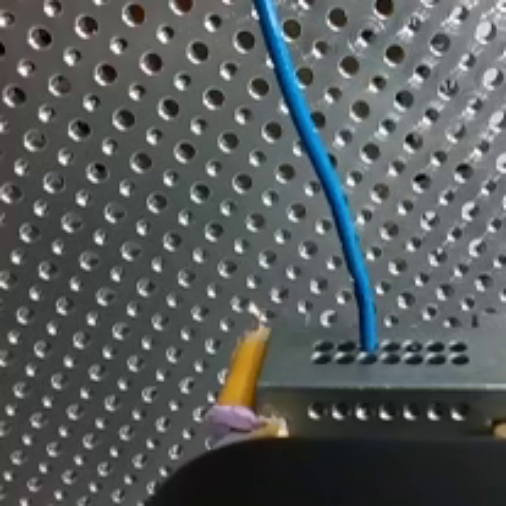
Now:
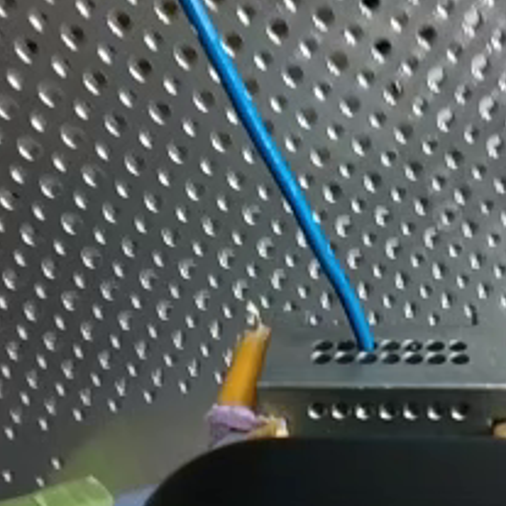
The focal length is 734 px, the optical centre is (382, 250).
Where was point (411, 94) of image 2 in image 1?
[452, 257]
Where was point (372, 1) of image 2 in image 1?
[421, 177]
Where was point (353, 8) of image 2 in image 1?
[404, 184]
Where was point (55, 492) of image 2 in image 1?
out of view
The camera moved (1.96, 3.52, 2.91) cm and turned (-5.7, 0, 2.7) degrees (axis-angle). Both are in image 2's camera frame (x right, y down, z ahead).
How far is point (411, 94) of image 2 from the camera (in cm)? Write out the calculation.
Same point in image 1: (452, 257)
Lens distortion: small
With the camera's turn undone = (452, 257) rotated by (5.7, 0, -2.7) degrees = (451, 180)
Disparity in y = 180 − 94 = 86 px
Pixels from centre = 180 − 250 = -70 px
Depth = (focal length × move down − pixels from centre × move ahead) ÷ disparity = (734 × 3.52 − (-70) × 2.91) ÷ 86 = (2583.68 − (-203.7)) ÷ 86 = 2787.38 ÷ 86 = 32.4 cm
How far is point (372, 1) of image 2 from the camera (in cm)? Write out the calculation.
Same point in image 1: (421, 177)
Lens distortion: small
With the camera's turn undone = (421, 177) rotated by (5.7, 0, -2.7) degrees = (416, 101)
Disparity in y = 101 − 1 = 100 px
Pixels from centre = 101 − 250 = -149 px
Depth = (focal length × move down − pixels from centre × move ahead) ÷ disparity = (734 × 3.52 − (-149) × 2.91) ÷ 100 = (2583.68 − (-433.59)) ÷ 100 = 3017.27 ÷ 100 = 30.2 cm
